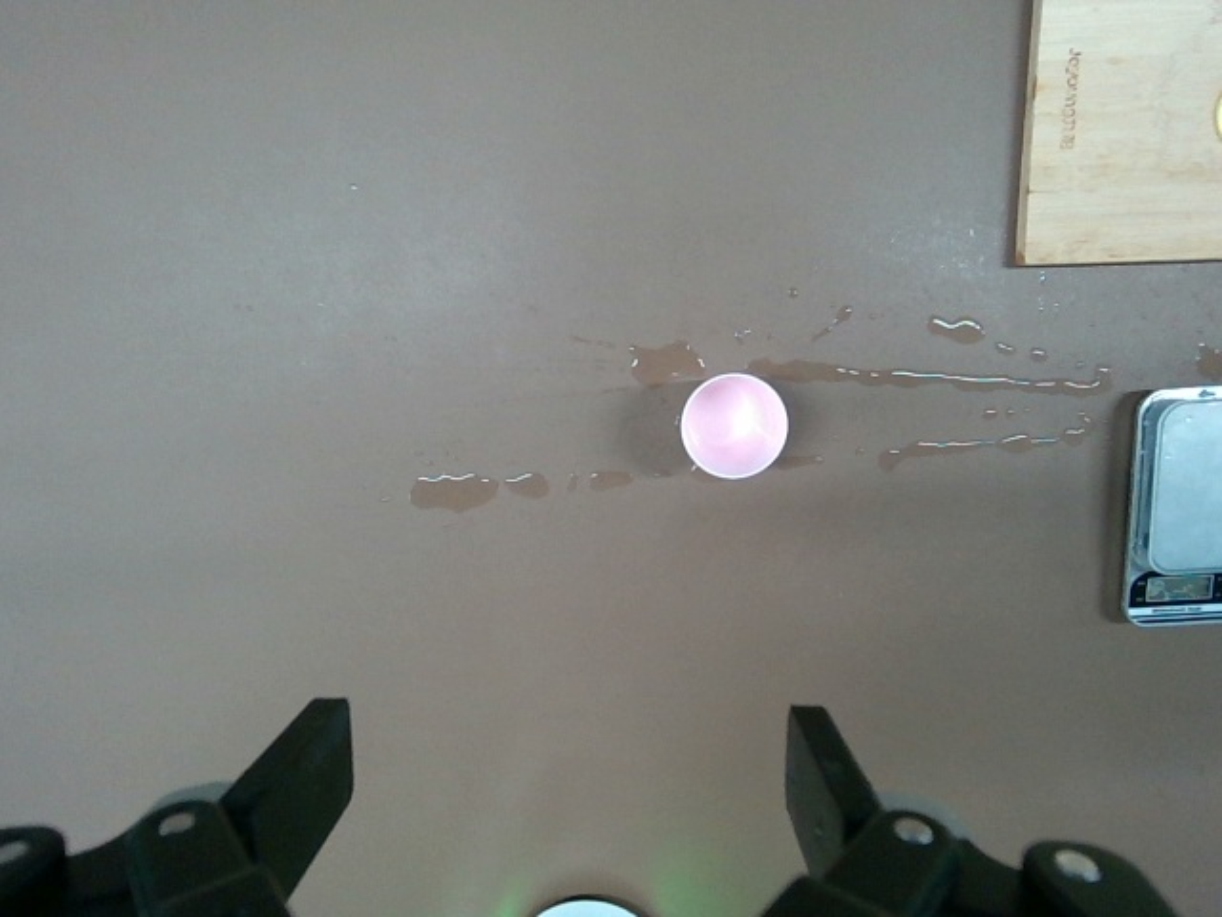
- Jaw opening for the pink cup seen at (736, 421) (cm)?
= 7.9
- How far are the pink cup seen at (736, 421) and the scale seen at (1173, 558) from each other (cm)?
= 38.0
